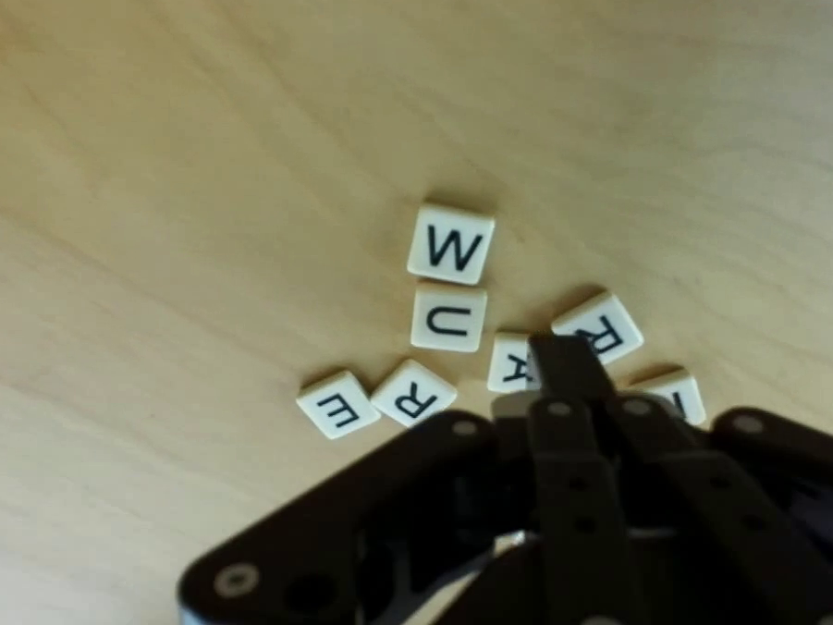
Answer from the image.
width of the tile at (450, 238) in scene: 2 cm
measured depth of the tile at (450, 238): 16 cm
